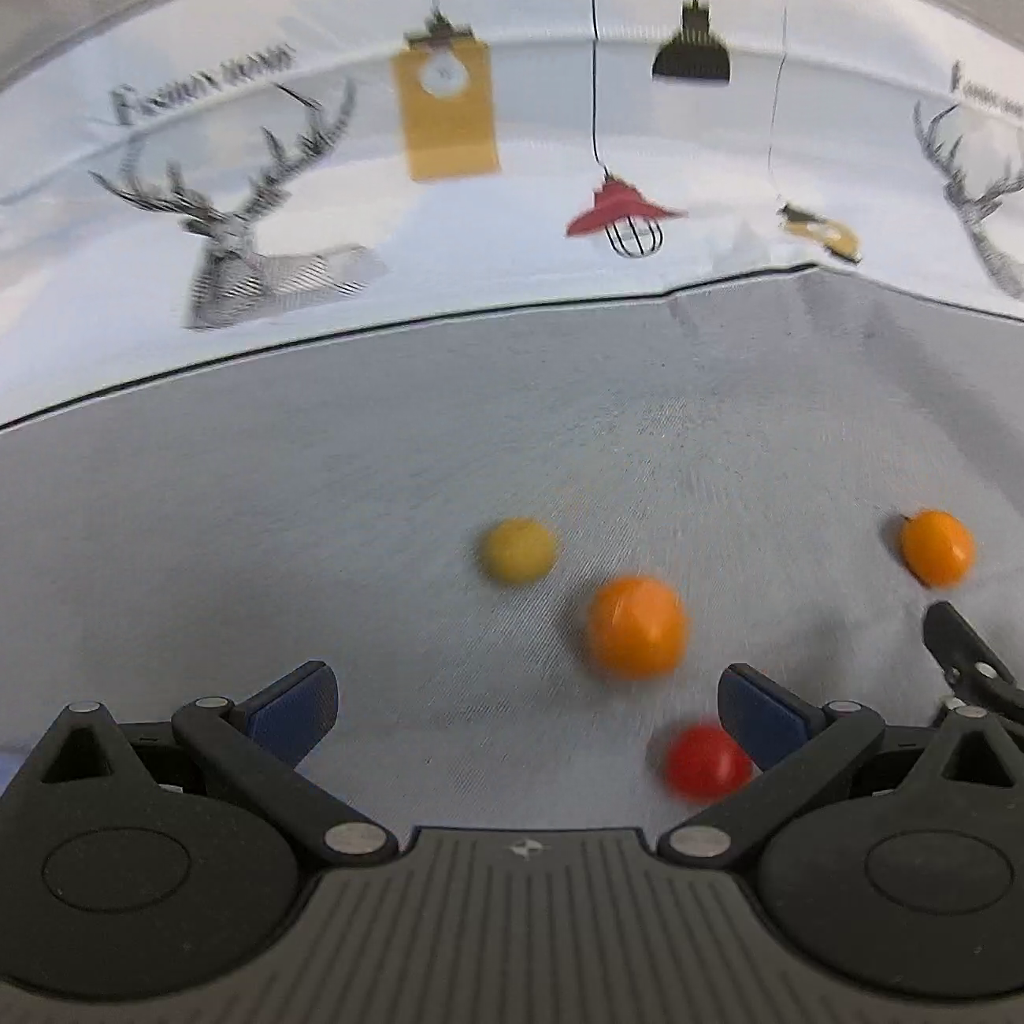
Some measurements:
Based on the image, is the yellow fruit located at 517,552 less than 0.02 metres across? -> No
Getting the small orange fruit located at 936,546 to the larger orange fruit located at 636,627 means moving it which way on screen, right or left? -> Left
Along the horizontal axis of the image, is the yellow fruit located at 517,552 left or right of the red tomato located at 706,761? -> Left
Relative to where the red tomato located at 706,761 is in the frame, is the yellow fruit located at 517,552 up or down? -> Up
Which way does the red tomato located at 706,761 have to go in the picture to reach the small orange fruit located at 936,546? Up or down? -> Up
